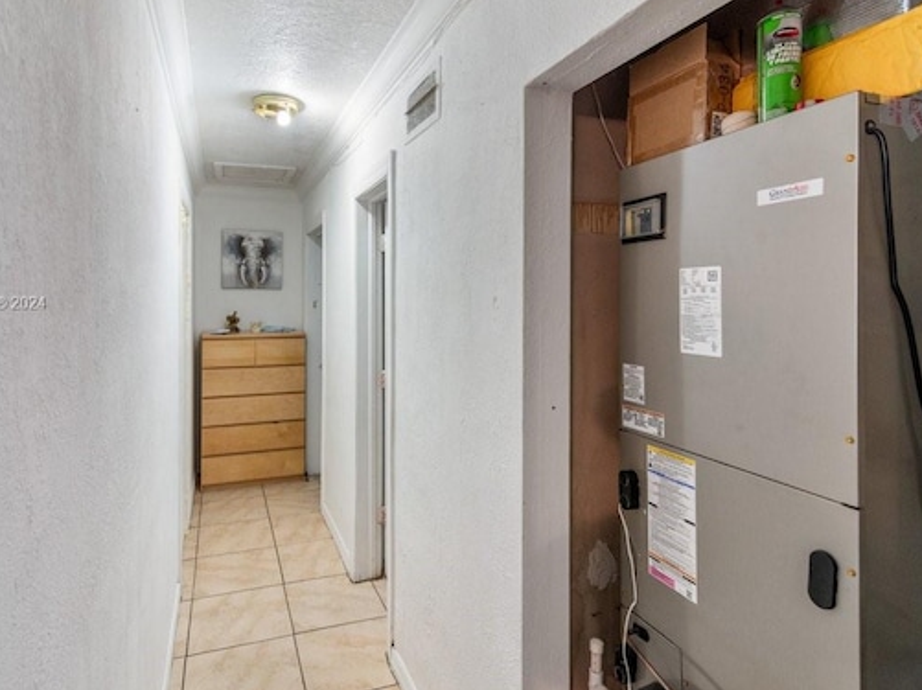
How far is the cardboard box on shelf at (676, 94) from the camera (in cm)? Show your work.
Edge pixels: (706, 24), (627, 164)
Real size ≈ 38.0 cm
Size in pixels = √((706 − 627)² + (164 − 24)²) = 161 px
Focal length ≈ 520 px
Distance = focal length × real size ÷ size in pixels = 520 × 38.0 ÷ 161 = 122.7 cm
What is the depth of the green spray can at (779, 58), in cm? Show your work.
Edge pixels: (779, 9), (779, 116)
Real size ≈ 20.8 cm
Size in pixels = 116 − 9 = 107 px
Distance = focal length × real size ÷ size in pixels = 520 × 20.8 ÷ 107 = 101.1 cm
